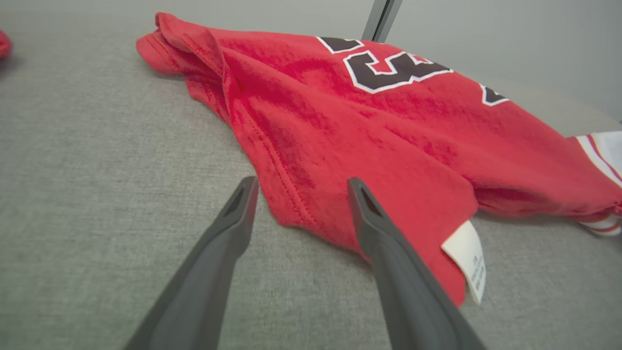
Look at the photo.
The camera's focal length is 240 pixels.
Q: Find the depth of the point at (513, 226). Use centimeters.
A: 15.2
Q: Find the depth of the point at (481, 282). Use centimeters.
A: 11.5
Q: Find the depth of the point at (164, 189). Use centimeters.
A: 12.3
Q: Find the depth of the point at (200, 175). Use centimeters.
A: 13.3
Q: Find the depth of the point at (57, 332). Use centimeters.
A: 8.0
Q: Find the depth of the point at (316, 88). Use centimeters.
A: 17.0
